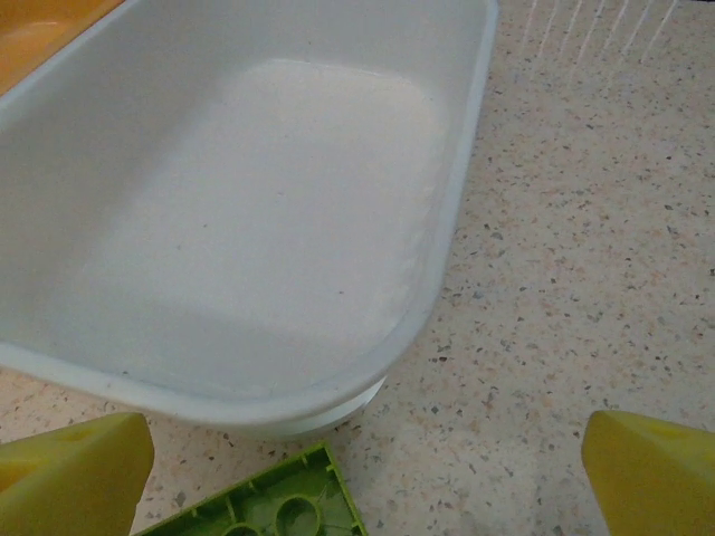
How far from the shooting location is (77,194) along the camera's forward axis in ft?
0.59

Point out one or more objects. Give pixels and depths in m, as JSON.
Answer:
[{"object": "lime green lego", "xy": [274, 504], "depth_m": 0.129}]

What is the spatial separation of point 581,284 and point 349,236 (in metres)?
0.10

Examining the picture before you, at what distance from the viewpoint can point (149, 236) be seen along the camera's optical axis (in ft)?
0.65

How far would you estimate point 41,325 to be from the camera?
0.17m

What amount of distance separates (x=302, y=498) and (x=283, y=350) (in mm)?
59

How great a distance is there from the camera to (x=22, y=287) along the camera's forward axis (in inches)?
6.39

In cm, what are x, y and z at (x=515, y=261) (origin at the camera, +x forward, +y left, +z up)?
(19.3, -6.9, 0.5)

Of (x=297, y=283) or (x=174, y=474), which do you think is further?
(x=297, y=283)

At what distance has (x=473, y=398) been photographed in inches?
6.23

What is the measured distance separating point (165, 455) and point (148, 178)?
135 millimetres

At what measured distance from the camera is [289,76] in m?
0.27

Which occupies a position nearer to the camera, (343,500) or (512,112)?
(343,500)

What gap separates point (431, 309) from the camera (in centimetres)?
10.4

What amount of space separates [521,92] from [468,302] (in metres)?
0.16

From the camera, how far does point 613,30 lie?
312 millimetres

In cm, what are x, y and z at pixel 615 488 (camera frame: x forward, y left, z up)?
(8.3, -4.9, -4.1)

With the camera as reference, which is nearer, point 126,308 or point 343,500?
point 343,500
